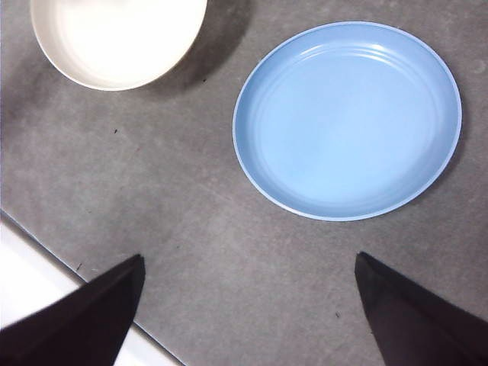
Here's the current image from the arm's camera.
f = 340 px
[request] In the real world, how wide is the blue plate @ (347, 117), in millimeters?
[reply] 198 mm.
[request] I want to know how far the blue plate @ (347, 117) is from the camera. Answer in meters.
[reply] 0.331 m.
